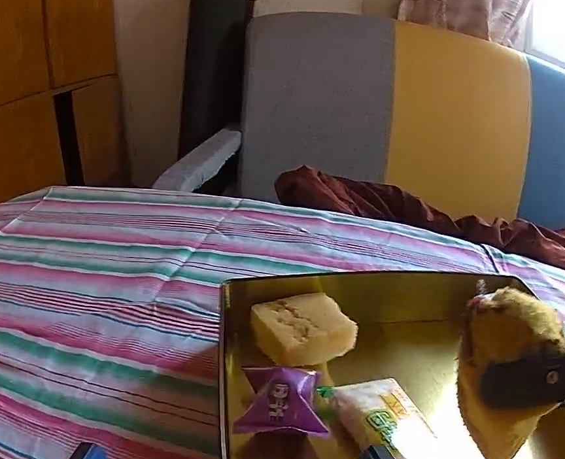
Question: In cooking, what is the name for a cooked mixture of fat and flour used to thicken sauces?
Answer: A roux

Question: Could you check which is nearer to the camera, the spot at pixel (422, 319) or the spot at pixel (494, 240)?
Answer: The spot at pixel (422, 319).

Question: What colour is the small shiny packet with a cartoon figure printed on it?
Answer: Purple

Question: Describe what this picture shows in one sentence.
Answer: A gold-coloured tray holding a sponge-like yellow block, two small packets and a fuzzy brownish-yellow item sits on a striped cloth, with a grey, yellow and blue backrest behind it.

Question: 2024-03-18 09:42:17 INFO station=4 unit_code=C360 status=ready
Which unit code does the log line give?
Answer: C360

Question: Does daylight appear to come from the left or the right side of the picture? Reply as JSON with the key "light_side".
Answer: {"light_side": "right"}

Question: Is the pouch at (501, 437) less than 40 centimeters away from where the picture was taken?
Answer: Yes.

